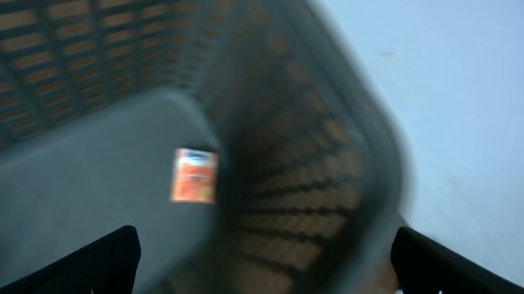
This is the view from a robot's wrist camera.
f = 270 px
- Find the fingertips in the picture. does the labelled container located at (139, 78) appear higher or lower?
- In the picture, the labelled container located at (139, 78) appears higher than the fingertips.
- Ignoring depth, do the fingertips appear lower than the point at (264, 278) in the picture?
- No.
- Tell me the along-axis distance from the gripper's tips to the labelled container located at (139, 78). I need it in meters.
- Around 0.284 metres forward.
